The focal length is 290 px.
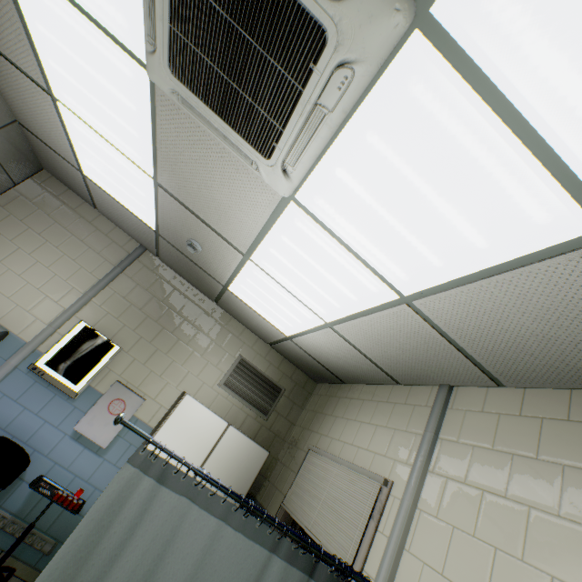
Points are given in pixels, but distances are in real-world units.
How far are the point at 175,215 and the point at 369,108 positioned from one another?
7.08ft

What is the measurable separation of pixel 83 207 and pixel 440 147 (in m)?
4.38

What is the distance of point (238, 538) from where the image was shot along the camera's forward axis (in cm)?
118

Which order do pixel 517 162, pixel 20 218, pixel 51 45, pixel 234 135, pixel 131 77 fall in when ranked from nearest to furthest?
1. pixel 517 162
2. pixel 234 135
3. pixel 131 77
4. pixel 51 45
5. pixel 20 218

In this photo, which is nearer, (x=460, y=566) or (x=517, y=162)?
(x=517, y=162)

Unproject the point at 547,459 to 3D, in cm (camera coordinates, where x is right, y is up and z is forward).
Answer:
(141, -92, 159)

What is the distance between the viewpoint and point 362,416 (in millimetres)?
3111

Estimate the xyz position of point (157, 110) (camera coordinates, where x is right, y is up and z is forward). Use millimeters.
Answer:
(-830, 1125, 1813)

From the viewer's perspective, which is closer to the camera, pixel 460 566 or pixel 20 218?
pixel 460 566

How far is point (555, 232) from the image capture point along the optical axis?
3.69 feet

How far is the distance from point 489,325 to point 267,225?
154 centimetres

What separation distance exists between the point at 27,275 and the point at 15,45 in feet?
7.77

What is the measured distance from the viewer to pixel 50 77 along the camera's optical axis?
2.17m

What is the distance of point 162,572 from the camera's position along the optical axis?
105 centimetres

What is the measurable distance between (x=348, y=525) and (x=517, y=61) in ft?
9.42

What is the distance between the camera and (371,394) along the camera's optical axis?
3.25m

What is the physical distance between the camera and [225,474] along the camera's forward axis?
3178 mm

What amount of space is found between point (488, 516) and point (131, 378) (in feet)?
12.0

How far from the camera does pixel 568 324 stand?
1.39 meters

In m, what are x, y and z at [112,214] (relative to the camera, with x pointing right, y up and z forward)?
(-2.29, 0.98, 3.72)

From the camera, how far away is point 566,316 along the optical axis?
137cm

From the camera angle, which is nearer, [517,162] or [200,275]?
[517,162]

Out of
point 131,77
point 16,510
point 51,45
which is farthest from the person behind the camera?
point 16,510
